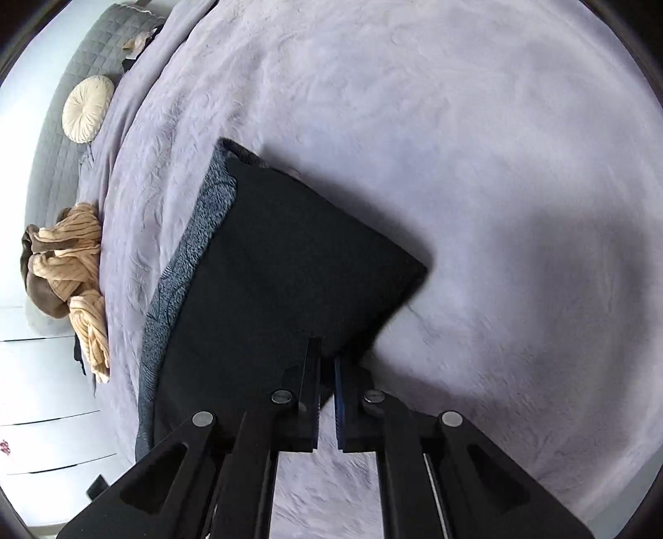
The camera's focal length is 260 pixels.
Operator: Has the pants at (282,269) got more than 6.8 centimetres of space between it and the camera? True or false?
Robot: true
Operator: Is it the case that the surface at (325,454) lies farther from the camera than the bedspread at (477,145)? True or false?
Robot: true
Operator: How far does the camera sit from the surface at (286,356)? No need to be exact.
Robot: 0.13 metres
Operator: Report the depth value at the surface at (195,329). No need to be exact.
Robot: 0.17 metres
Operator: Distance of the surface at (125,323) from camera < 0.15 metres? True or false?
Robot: false
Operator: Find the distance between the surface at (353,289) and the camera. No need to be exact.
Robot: 0.11 metres
